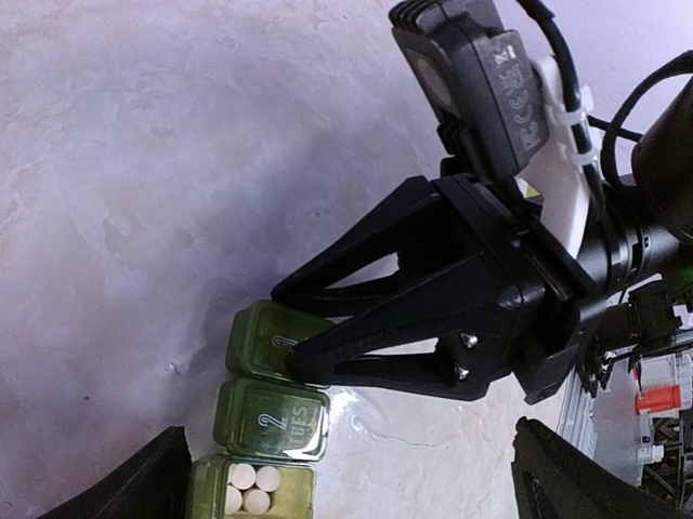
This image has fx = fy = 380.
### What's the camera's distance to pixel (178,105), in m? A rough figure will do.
About 0.16 metres

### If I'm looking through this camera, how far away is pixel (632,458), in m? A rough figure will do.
About 0.54 metres

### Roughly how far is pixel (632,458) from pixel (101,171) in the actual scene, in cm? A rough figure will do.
About 90 centimetres

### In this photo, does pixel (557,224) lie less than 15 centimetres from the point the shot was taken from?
Yes

